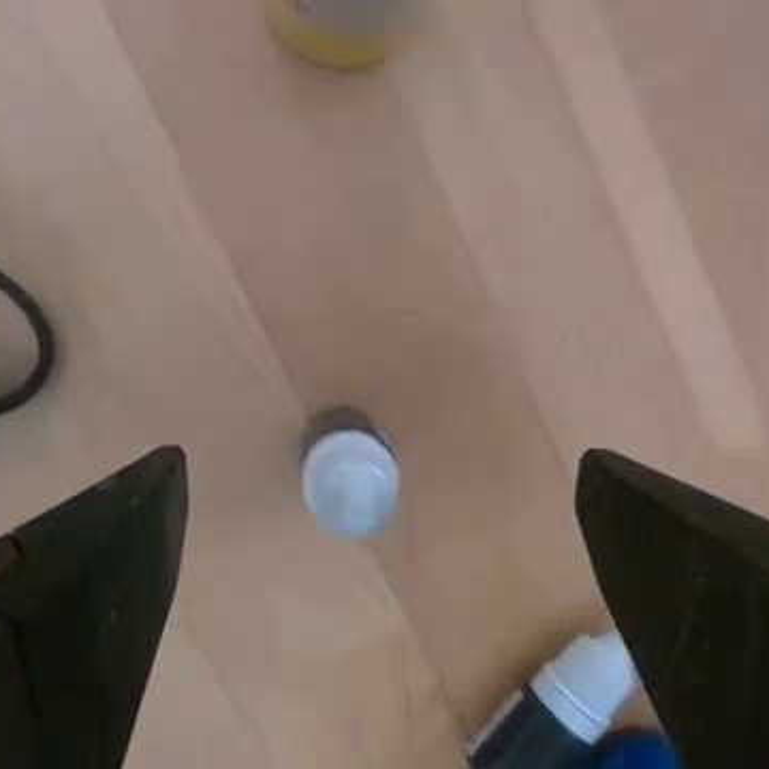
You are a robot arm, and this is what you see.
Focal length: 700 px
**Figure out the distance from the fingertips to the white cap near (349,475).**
16 mm from the fingertips.

